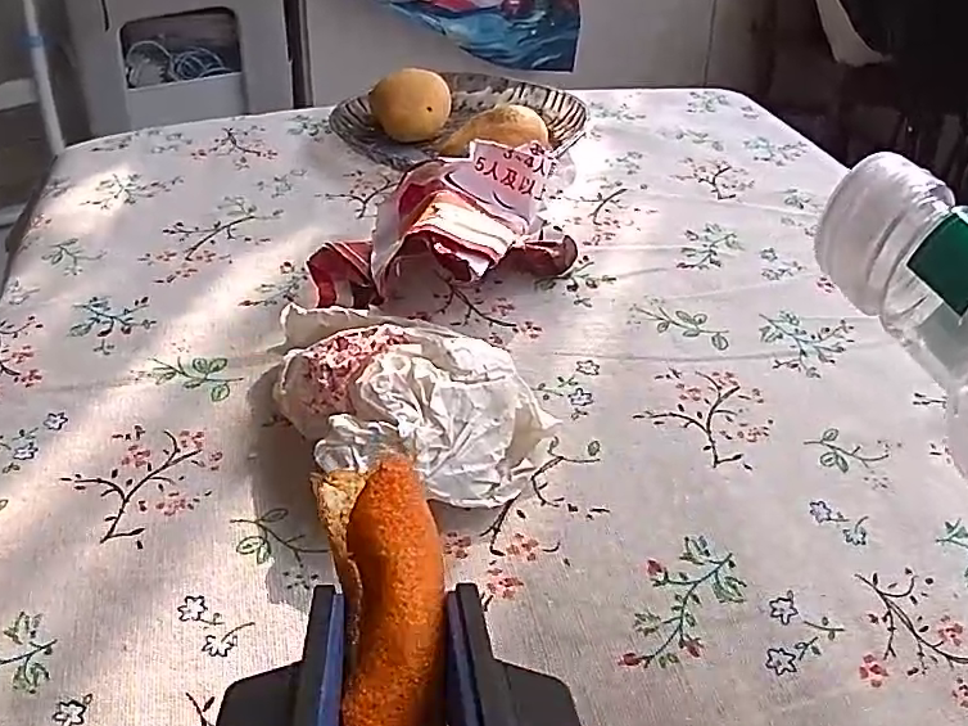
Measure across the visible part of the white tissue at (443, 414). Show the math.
Actual size ~ 9.1 cm
Endpoints: (280, 370), (550, 443)
Apparent size = sqrt((550 - 280)**2 + (443 - 370)**2) = 280 px
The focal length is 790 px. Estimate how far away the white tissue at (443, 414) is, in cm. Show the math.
Distance from the camera = focal length * actual size / apparent size = 790 * 9.1 / 280 = 25.7 cm
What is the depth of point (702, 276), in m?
0.341
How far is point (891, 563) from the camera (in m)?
0.213
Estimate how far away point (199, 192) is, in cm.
41.1
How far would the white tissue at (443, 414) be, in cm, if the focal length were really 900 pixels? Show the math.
Distance from the camera = focal length * actual size / apparent size = 900 * 9.1 / 280 = 29.2 cm
